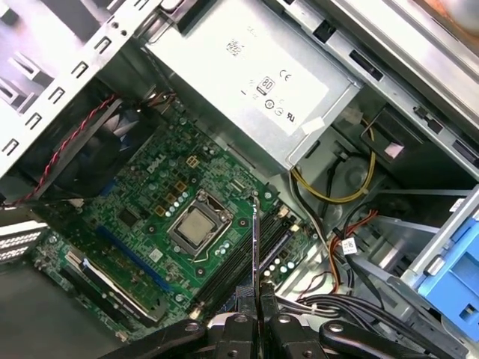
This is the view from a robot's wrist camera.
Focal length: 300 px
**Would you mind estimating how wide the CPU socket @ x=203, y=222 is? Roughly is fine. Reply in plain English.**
The estimated width of the CPU socket @ x=203, y=222 is 7 centimeters.

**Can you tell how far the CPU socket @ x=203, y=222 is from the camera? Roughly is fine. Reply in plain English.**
Measured from the camera, the CPU socket @ x=203, y=222 is 34 centimeters away.

